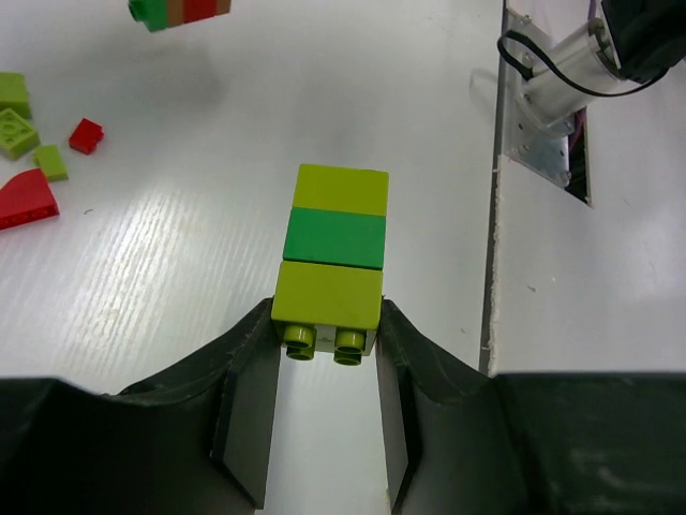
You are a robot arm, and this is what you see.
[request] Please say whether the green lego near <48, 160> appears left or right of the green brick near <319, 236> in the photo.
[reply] Left
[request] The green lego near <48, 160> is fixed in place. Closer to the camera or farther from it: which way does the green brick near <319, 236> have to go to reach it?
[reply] Farther
